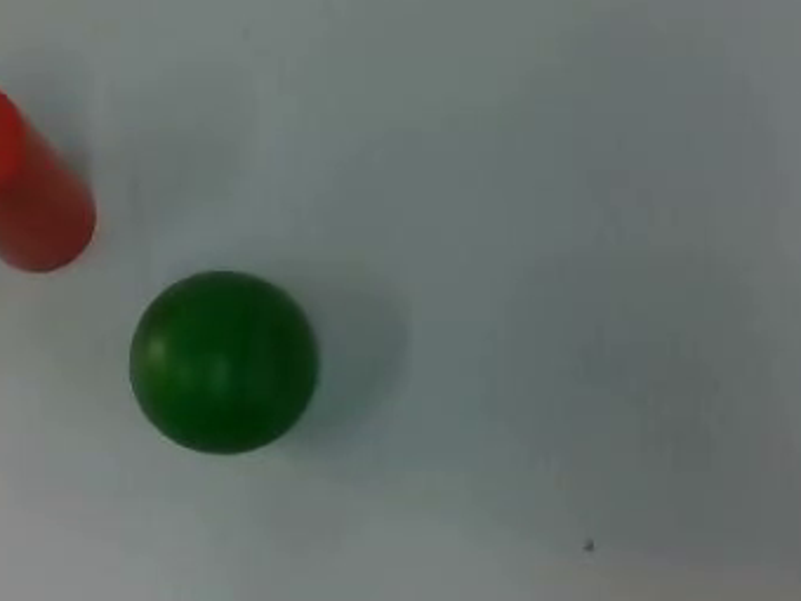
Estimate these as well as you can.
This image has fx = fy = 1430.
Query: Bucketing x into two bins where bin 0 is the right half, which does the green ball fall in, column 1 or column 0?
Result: Column 1.
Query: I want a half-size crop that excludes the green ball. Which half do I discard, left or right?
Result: Left.
